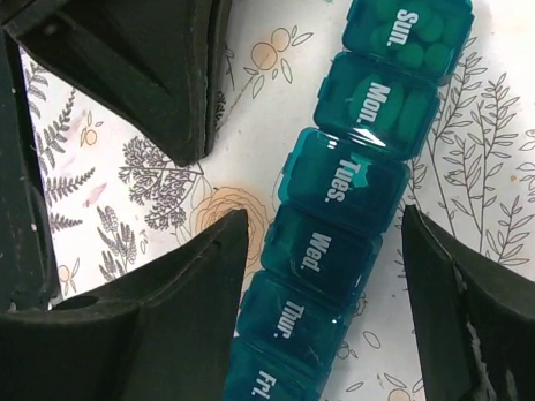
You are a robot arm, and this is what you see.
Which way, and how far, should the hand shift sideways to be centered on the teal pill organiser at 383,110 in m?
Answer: 0.020 m to the right
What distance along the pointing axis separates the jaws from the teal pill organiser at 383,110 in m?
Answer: 0.031 m
